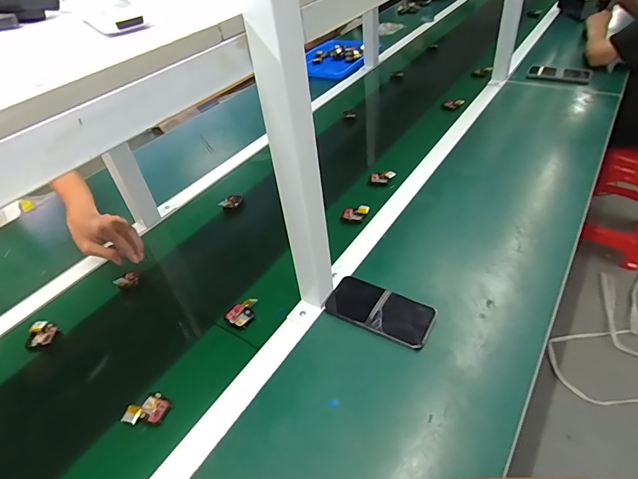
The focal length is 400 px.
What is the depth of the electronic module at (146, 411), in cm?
53.0
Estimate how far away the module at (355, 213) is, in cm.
80.2
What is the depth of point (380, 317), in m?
0.609
